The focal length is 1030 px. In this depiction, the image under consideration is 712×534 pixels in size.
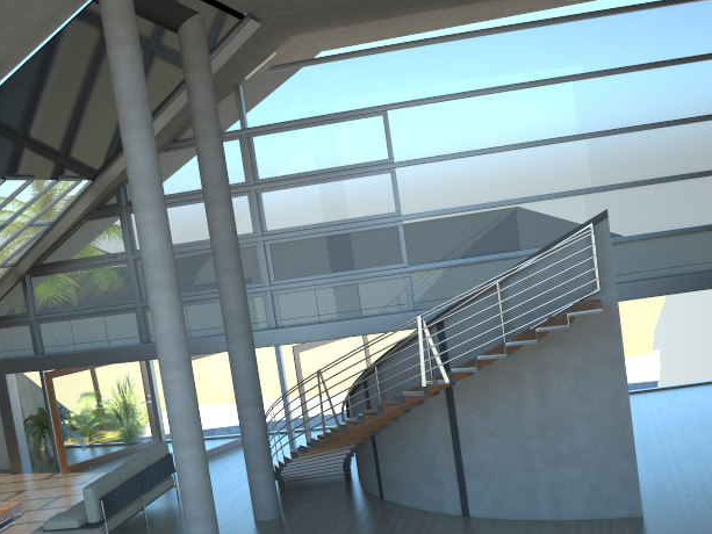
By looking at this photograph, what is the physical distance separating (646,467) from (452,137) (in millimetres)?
6360

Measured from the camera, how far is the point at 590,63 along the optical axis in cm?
1725

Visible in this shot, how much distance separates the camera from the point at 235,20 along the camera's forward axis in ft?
49.1

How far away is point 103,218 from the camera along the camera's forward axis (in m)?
18.8

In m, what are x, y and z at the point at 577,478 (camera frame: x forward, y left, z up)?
(12.21, -2.65, -2.53)

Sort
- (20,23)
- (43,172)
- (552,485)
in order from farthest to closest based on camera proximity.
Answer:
(43,172)
(552,485)
(20,23)

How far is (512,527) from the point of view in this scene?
40.4 ft

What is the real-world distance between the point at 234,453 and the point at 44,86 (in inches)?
336

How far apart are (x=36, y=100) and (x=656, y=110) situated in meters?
9.92

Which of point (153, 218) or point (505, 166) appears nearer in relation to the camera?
point (153, 218)

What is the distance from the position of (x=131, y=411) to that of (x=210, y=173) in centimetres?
805

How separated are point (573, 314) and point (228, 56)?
24.8 feet

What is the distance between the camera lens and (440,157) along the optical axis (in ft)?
57.1

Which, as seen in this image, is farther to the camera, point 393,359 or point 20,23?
point 393,359

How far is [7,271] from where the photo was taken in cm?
1850

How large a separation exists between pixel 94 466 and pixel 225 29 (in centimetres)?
907

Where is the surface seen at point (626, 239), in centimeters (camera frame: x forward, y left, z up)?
(1728, -449, 44)

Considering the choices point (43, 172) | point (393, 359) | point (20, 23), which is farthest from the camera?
point (43, 172)

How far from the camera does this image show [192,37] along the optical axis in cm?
1383

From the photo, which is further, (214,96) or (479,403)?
(214,96)

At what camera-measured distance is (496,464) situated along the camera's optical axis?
12.6 m

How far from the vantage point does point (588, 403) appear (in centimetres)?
1211

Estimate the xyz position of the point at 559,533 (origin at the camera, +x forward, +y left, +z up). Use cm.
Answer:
(1188, -237, -310)
